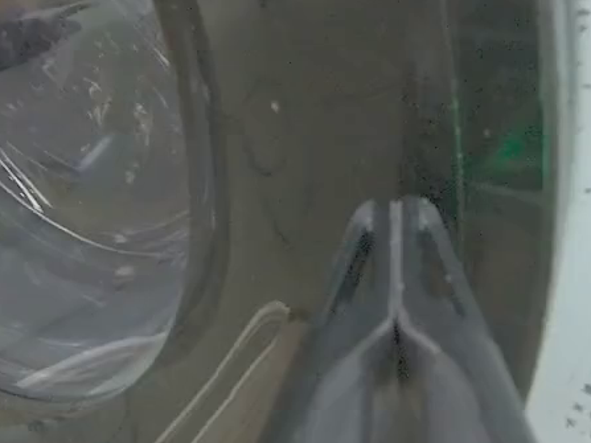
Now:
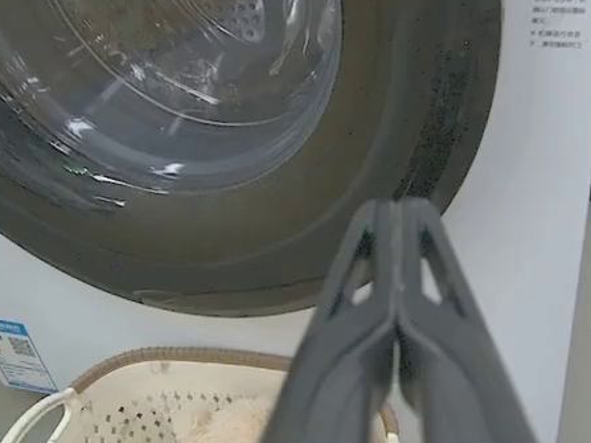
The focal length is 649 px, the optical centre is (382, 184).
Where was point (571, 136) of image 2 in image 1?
out of view
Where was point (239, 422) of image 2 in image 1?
out of view
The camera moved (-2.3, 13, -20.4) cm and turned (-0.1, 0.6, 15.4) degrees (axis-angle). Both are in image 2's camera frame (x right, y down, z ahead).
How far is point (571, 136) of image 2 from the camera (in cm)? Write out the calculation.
Match in image 1: out of view, so can't triangulate
Estimated depth: about 40.6 cm
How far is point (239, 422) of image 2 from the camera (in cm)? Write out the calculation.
Match in image 1: out of view, so can't triangulate
Estimated depth: about 52.7 cm
